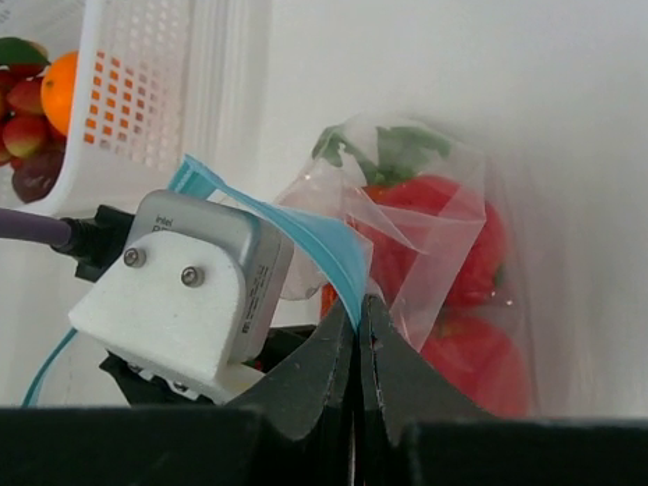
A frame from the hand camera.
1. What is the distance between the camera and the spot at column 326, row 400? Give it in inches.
The camera sees the spot at column 326, row 400 at a depth of 3.2 in.
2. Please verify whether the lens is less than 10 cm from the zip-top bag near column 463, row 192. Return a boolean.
False
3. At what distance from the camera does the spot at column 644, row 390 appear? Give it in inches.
The range from the camera to the spot at column 644, row 390 is 8.7 in.
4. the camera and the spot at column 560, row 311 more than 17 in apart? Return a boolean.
False
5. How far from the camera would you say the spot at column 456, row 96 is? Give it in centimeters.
The range from the camera to the spot at column 456, row 96 is 30.0 cm.
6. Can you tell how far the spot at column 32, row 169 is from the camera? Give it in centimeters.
The spot at column 32, row 169 has a depth from the camera of 50.1 cm.
